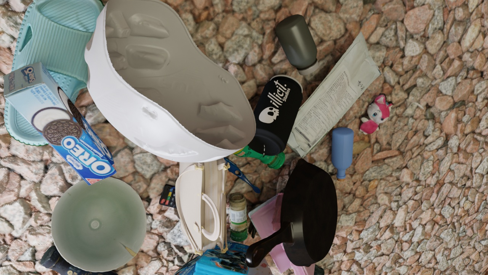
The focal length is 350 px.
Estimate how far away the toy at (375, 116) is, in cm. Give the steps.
Edge pixels: (391, 101), (363, 134)
Actual size ≈ 10.1 cm
Apparent size = sqrt((391 - 363)^2 + (134 - 101)^2) = 43 px
Distance from the camera = focal length * actual size / apparent size = 350 * 10.1 / 43 = 82.2 cm
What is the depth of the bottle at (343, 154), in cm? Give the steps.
Edge pixels: (342, 127), (341, 181)
Actual size ≈ 12.7 cm
Apparent size = sqrt((342 - 341)^2 + (181 - 127)^2) = 54 px
Distance from the camera = focal length * actual size / apparent size = 350 * 12.7 / 54 = 82.3 cm
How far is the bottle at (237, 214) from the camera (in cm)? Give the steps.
Edge pixels: (237, 192), (239, 242)
Actual size ≈ 11.2 cm
Apparent size = sqrt((239 - 237)^2 + (242 - 192)^2) = 50 px
Distance from the camera = focal length * actual size / apparent size = 350 * 11.2 / 50 = 78.4 cm
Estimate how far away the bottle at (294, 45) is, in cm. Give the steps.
Edge pixels: (286, 17), (311, 73)
Actual size ≈ 11.8 cm
Apparent size = sqrt((311 - 286)^2 + (73 - 17)^2) = 61 px
Distance from the camera = focal length * actual size / apparent size = 350 * 11.8 / 61 = 67.7 cm
